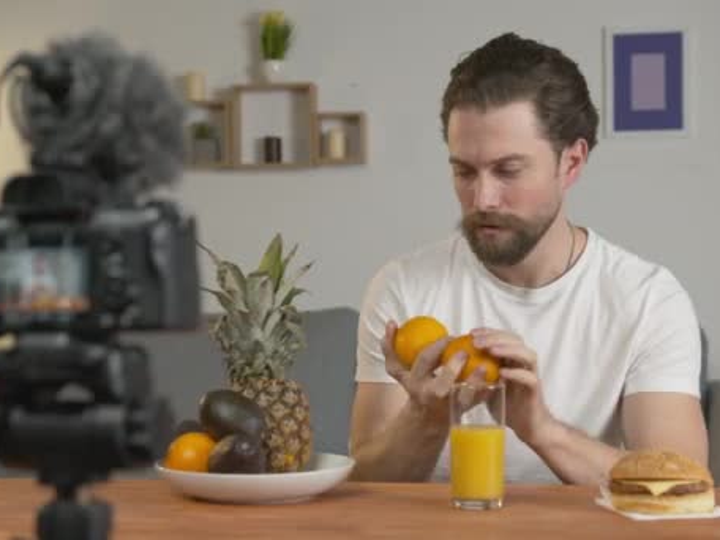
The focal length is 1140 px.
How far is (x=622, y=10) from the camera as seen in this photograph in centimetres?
421

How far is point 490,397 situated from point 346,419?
6.56 feet

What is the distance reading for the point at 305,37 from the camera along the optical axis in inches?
171

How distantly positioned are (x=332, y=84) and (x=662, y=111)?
4.02 feet

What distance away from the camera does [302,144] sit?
14.3 feet

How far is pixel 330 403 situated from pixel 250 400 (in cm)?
192

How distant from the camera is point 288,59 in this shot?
433cm

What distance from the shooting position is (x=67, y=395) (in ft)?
1.49

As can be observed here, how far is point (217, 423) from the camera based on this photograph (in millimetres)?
1418

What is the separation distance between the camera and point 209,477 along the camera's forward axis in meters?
1.37

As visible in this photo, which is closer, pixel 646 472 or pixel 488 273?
pixel 646 472

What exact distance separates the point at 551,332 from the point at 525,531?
32.2 inches

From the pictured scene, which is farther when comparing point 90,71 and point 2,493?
point 2,493

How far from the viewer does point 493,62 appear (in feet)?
6.56

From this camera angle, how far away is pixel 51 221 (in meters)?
0.45

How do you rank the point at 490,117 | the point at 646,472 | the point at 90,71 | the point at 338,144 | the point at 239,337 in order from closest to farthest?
1. the point at 90,71
2. the point at 646,472
3. the point at 239,337
4. the point at 490,117
5. the point at 338,144

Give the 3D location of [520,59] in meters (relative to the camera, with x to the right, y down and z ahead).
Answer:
(0.28, -0.37, 2.02)

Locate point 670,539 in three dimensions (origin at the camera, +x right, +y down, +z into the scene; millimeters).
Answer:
(333, 289, 1233)

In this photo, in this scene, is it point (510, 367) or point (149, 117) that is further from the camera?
point (510, 367)

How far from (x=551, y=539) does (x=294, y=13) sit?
3398mm

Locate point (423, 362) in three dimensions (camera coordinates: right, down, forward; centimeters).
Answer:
(9, 13, 159)

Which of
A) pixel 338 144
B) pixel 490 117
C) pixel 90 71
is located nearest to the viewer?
pixel 90 71

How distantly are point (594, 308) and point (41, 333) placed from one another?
5.53 feet
